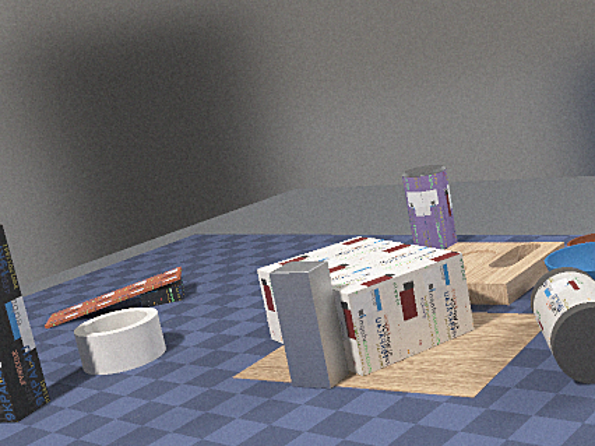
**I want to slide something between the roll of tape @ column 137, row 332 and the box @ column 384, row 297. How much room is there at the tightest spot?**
14 cm.

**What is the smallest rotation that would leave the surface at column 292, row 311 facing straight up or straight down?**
90 deg.

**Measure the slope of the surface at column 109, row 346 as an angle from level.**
90 deg.

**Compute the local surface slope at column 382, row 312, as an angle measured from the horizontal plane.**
90 deg.

